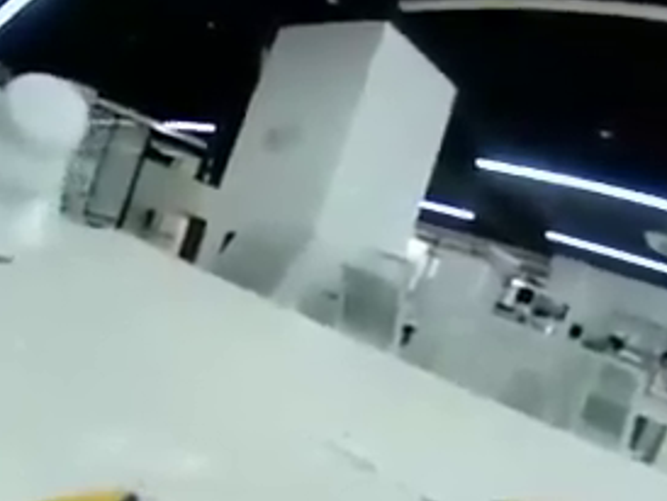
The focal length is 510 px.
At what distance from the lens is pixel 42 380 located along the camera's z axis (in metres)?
0.348

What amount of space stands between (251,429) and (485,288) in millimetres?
2817

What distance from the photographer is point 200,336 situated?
70.3 cm

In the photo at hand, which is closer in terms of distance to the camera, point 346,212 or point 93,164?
point 346,212

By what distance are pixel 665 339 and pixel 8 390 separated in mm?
5671

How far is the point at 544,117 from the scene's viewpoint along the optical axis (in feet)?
14.155

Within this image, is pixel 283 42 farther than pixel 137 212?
No

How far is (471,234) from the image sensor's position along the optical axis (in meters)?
5.636

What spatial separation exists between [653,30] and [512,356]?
9.415 ft

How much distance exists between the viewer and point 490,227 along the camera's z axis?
18.419 feet

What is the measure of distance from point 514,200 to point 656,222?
1.646 m

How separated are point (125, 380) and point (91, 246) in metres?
0.864

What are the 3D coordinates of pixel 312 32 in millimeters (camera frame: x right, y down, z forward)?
(-148, -1757, 3874)

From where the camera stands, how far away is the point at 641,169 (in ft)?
14.308

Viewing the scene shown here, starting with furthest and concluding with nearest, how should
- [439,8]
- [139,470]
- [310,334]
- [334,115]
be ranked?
1. [334,115]
2. [439,8]
3. [310,334]
4. [139,470]

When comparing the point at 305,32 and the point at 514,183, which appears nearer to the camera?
the point at 305,32

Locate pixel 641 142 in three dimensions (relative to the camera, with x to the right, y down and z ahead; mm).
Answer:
(2787, -983, 3964)

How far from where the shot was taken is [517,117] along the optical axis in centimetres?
448.7

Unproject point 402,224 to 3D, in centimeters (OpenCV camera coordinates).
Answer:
(55.7, -20.4, 408.8)

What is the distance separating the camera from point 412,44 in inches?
154.29

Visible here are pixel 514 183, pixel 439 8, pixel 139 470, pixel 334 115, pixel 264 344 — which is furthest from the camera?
pixel 514 183

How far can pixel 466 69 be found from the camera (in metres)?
4.047

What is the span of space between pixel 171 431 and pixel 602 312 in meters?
5.585
